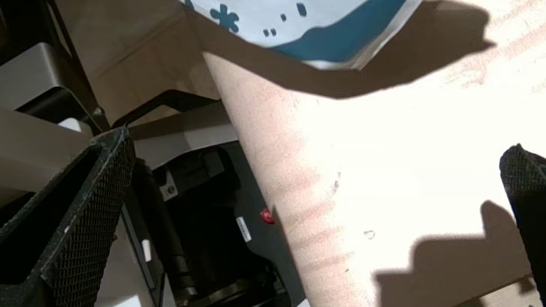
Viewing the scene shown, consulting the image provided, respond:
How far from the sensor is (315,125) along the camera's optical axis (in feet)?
0.76

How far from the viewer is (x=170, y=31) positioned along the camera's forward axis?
119.0 cm

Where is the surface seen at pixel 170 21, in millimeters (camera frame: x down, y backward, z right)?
(-324, -1197, -252)

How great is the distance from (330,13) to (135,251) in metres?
0.32

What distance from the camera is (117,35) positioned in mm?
1249

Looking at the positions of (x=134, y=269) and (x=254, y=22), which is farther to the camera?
(x=134, y=269)

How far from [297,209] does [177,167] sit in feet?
2.15

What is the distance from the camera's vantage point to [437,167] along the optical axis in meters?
0.21

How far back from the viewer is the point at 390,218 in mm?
214

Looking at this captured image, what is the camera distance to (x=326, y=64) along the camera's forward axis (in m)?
0.20

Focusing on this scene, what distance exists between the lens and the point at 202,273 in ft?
2.69

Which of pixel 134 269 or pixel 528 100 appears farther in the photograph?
pixel 134 269

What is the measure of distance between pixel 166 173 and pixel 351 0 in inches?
28.62

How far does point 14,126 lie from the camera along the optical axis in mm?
362

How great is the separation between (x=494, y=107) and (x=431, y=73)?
0.102 ft

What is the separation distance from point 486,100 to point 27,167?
31.7 centimetres

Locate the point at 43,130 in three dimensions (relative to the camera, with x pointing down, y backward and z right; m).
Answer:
(-0.019, -0.397, -0.187)

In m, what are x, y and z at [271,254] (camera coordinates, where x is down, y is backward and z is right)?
(0.160, -0.774, -0.003)

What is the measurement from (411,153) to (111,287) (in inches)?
10.68

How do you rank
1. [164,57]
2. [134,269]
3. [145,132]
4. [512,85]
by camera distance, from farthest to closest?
[164,57], [145,132], [134,269], [512,85]

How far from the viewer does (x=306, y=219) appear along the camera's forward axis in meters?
0.23

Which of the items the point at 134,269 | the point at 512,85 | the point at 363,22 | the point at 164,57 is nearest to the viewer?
the point at 363,22
